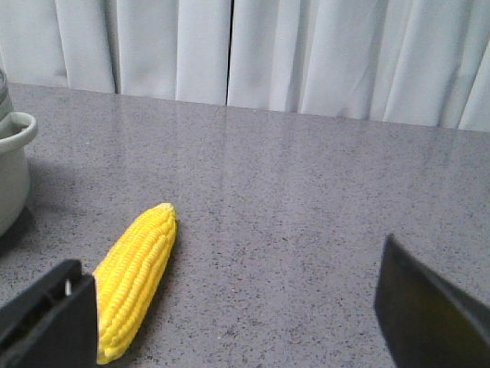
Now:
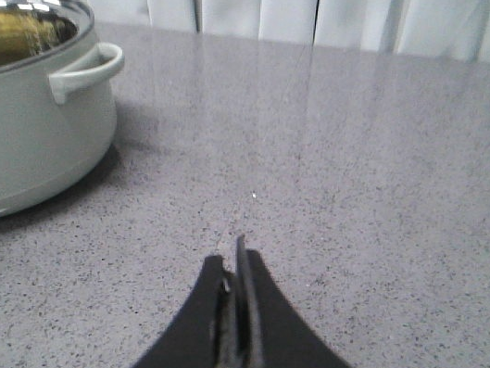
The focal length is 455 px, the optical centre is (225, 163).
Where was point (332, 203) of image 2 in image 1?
[242, 255]
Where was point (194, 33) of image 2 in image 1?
[113, 95]
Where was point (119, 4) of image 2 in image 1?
[36, 66]
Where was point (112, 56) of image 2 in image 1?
[25, 124]
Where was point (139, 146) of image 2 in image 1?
[53, 209]
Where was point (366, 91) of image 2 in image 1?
[273, 148]
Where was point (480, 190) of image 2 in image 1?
[371, 236]
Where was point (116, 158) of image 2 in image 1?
[29, 221]
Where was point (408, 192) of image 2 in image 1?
[310, 241]
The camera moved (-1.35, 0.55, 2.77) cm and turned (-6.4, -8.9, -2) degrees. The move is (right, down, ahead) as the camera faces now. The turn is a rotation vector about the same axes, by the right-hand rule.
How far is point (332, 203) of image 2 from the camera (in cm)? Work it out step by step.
Match in image 1: (242, 255)
Lens distortion: small
Corrected for the turn = (242, 255) rotated by (6.4, 8.9, 2) degrees = (311, 206)
Shift in x = 311 - 332 = -21 px
Pixels from centre = 311 - 225 = 86 px
Depth = (focal length · move right - pixels from centre · move ahead) / shift = (455 · (-1.35) - 86 · 2.77) / (-21) = (-614.25 - 238.22) / (-21) = -852.47 / (-21) = 40.6 cm
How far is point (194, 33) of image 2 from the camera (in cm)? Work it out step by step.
Match in image 1: (113, 95)
Lens distortion: small
Corrected for the turn = (113, 95) rotated by (6.4, 8.9, 2) degrees = (187, 42)
Shift in y = 42 - 33 = 9 px, too small to triangulate
Estimated depth ≈ 77.4 cm
